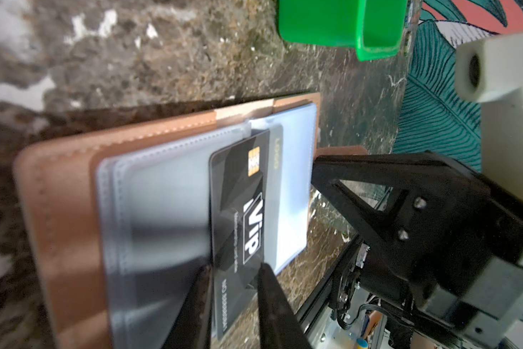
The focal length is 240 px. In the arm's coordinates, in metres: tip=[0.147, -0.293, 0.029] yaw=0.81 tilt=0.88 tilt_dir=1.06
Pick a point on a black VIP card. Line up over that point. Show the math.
Black VIP card: at (242, 207)
Spot straight below the gripper: (216, 268)
Gap right in the image: about 0.016 m
Gap up in the image: about 0.019 m
Image right, in the arm's axes = (cos(yaw), sin(yaw)) = (cos(0.81), sin(0.81)) = (0.689, 0.724)
Image up, in the arm's axes = (-sin(yaw), cos(yaw)) = (-0.724, 0.689)
Move = gap right * image right + gap up * image up = 0.016 * (0.689, 0.724) + 0.019 * (-0.724, 0.689) = (-0.003, 0.025) m
New position = tip + move = (0.147, -0.293) + (-0.003, 0.025) = (0.144, -0.268) m
Distance to move = sqrt((-0.003)^2 + 0.025^2) = 0.025 m
Already lined up (within 0.02 m)? 0.025 >= 0.02, so no
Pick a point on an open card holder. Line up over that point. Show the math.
Open card holder: at (64, 210)
Spot straight below the gripper: (216, 268)
Gap right in the image: about -0.046 m
Gap up in the image: about 0.045 m
Image right, in the arm's axes = (cos(yaw), sin(yaw)) = (cos(0.81), sin(0.81)) = (0.689, 0.724)
Image up, in the arm's axes = (-sin(yaw), cos(yaw)) = (-0.724, 0.689)
Move = gap right * image right + gap up * image up = -0.046 * (0.689, 0.724) + 0.045 * (-0.724, 0.689) = (-0.064, -0.002) m
New position = tip + move = (0.147, -0.293) + (-0.064, -0.002) = (0.083, -0.295) m
Distance to move = sqrt((-0.064)^2 + (-0.002)^2) = 0.064 m
Already lined up (within 0.02 m)? 0.064 >= 0.02, so no
